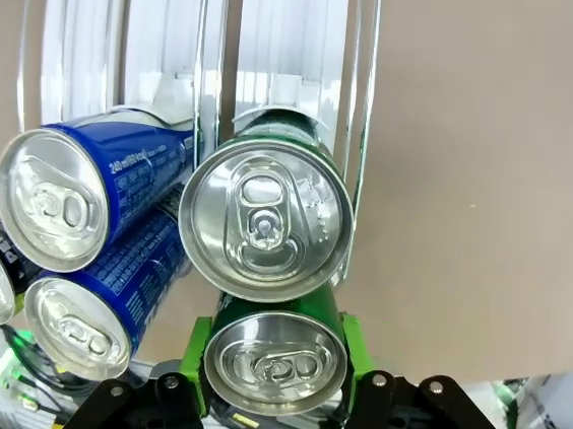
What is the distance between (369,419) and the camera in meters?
0.085

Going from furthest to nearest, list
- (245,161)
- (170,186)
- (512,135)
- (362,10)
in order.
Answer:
(512,135) > (362,10) > (170,186) > (245,161)

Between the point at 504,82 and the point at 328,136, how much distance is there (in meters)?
0.135

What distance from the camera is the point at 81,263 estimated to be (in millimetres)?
112

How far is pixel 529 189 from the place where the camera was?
244mm

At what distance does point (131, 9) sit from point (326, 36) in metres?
0.130

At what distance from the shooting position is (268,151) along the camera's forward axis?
0.101 metres

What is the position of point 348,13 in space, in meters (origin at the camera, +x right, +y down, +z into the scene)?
(0.039, -0.127, 0.208)

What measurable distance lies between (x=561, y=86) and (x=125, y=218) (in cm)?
29.9

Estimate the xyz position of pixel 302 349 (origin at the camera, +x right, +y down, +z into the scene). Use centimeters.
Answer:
(0.5, 4.3, 11.3)

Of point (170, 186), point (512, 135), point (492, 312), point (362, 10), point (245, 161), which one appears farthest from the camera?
point (492, 312)

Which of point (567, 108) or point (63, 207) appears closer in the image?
point (63, 207)

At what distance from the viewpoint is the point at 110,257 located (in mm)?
138

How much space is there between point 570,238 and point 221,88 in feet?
1.013

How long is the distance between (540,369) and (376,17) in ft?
1.246

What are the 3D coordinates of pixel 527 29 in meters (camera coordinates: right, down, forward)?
(0.174, -0.134, 0.202)

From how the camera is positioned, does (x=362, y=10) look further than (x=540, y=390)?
No

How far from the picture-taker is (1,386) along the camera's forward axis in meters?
0.438

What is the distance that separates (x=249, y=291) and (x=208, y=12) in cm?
18.2

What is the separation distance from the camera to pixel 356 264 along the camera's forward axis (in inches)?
10.60

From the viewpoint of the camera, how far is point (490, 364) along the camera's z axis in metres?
0.304

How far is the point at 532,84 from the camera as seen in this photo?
0.710 feet

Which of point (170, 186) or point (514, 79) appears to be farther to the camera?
point (514, 79)
